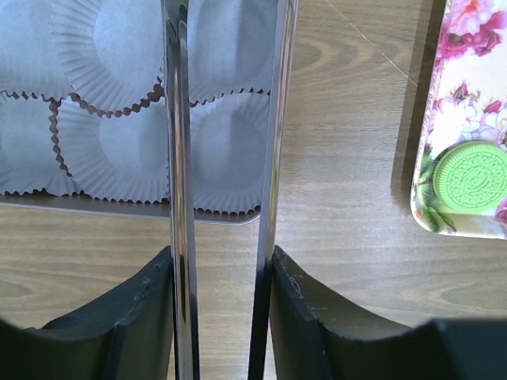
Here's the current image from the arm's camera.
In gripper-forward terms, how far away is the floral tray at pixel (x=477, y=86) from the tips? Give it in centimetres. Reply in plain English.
11.2 cm ahead.
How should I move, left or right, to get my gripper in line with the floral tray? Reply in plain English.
Right!
